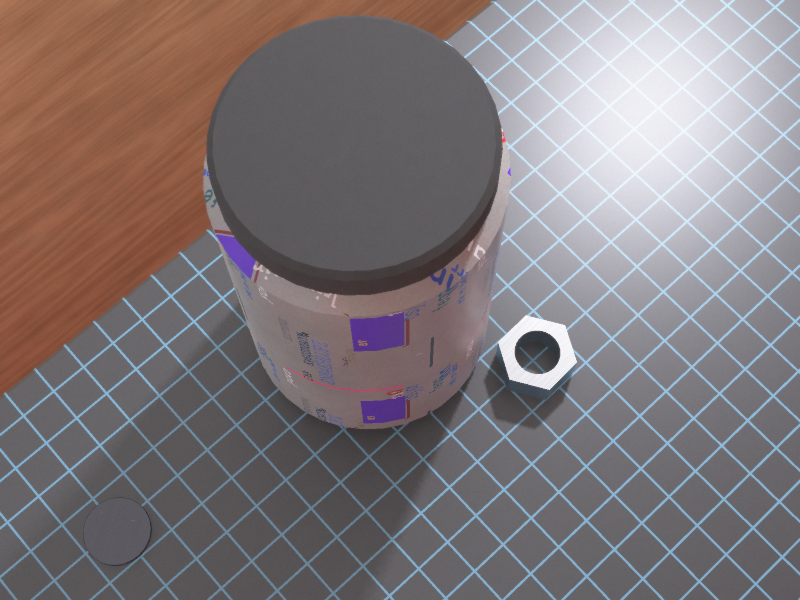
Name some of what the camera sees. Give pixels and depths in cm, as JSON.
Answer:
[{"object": "coin", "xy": [117, 531], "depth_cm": 46.3}, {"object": "jar", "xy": [360, 214], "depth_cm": 34.5}]

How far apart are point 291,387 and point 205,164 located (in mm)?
107

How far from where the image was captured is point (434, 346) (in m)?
0.401

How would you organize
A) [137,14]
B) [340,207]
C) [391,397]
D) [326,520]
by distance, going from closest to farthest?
[340,207]
[391,397]
[326,520]
[137,14]

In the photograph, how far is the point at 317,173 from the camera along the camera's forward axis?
34.9 centimetres

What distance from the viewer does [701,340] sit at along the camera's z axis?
48.8 centimetres

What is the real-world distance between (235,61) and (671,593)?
1.879 ft

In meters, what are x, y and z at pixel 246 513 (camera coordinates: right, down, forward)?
(-0.055, 0.077, 0.467)

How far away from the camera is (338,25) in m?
0.366

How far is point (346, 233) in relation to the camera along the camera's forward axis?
1.126 feet

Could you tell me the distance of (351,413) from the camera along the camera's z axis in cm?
45.2

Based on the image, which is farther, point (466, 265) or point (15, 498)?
point (15, 498)

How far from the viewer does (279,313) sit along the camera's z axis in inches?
14.66

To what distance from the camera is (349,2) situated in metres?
0.970

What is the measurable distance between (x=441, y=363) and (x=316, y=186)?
98mm

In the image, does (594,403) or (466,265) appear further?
(594,403)

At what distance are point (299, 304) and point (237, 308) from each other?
0.141 meters

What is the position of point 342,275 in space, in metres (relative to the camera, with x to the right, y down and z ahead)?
(-0.015, -0.006, 0.340)
